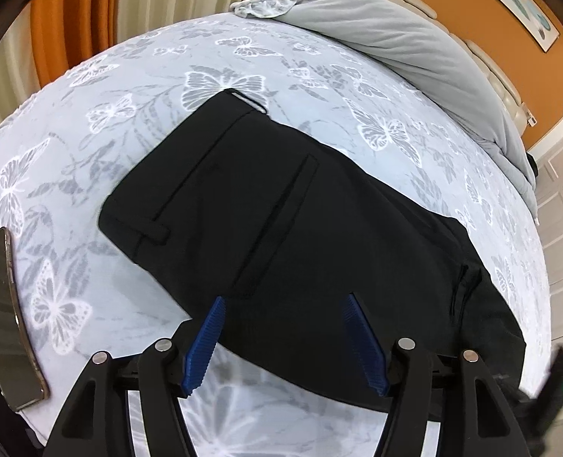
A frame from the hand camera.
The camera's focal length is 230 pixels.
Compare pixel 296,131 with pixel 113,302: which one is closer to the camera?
Pixel 113,302.
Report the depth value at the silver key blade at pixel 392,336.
I can't find the silver key blade in this picture.
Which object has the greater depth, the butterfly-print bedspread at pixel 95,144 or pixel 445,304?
Pixel 445,304.
